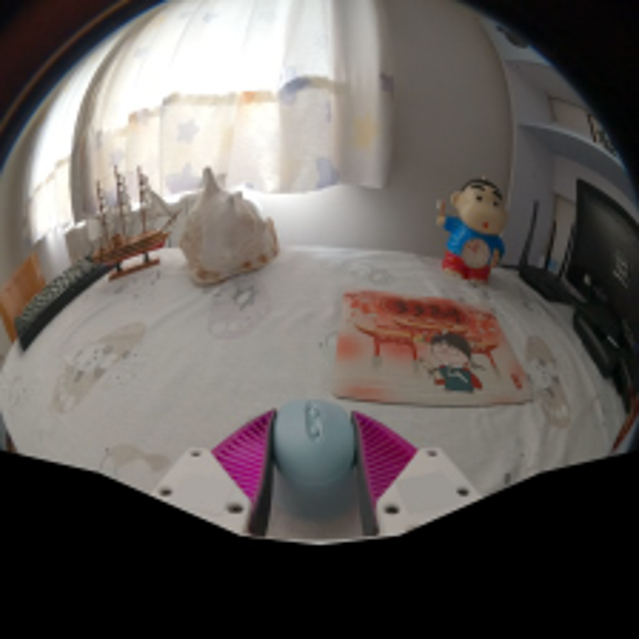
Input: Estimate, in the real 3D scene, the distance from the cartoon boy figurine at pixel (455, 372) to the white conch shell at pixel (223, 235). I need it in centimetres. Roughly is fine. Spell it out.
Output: thirty-seven centimetres
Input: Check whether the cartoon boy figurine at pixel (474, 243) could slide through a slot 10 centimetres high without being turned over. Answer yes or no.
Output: no
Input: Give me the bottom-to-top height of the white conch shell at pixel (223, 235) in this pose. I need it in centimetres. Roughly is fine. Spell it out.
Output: fourteen centimetres
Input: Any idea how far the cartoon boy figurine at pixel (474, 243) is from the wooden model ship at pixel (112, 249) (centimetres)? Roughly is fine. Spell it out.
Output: seventy-two centimetres
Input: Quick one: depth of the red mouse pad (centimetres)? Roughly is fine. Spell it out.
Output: twenty-eight centimetres
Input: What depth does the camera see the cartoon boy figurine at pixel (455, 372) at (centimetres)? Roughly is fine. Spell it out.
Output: twenty-five centimetres
